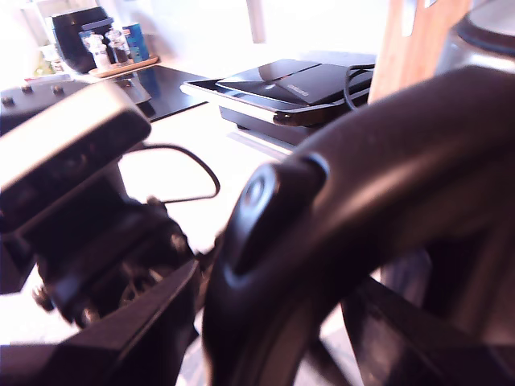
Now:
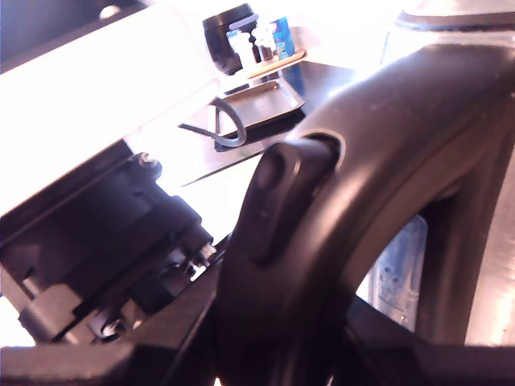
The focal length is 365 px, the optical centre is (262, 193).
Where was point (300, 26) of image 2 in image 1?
[154, 34]
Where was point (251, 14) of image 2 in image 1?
[105, 17]
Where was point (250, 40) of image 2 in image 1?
[104, 42]
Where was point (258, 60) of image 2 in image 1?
[112, 61]
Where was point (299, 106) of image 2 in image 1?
[146, 100]
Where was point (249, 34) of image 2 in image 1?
[102, 36]
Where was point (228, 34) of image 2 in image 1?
[80, 33]
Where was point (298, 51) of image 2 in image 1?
[152, 57]
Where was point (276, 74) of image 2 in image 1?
[130, 75]
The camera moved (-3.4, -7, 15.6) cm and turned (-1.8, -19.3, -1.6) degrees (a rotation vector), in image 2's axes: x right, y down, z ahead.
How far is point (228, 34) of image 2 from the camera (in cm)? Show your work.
In image 1: (80, 33)
Lens distortion: small
With the camera's turn undone = (80, 33) rotated by (1.8, 19.3, 1.6) degrees = (219, 32)
Disparity in x = 219 − 228 = -9 px, too small to triangulate
Depth by eye ≈ 99.8 cm
